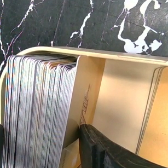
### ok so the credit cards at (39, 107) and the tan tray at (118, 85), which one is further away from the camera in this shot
The tan tray

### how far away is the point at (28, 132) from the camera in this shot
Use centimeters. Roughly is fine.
13 centimeters

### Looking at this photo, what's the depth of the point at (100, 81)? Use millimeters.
169 millimeters

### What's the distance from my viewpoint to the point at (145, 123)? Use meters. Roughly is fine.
0.17 meters

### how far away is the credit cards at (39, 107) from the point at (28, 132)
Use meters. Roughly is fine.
0.02 meters

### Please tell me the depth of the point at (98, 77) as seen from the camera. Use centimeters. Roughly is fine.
16 centimeters

